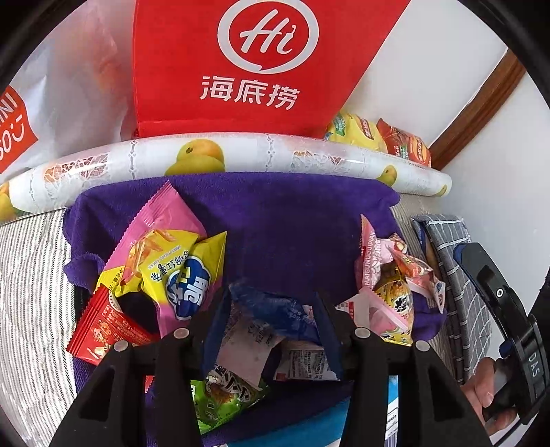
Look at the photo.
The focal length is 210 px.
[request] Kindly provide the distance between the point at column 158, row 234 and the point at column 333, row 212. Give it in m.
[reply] 0.187
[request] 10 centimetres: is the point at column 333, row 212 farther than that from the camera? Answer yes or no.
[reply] yes
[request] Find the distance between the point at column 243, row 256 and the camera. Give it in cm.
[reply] 18.6
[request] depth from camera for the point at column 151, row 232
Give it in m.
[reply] 0.115
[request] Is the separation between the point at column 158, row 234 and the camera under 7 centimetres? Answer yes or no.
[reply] no
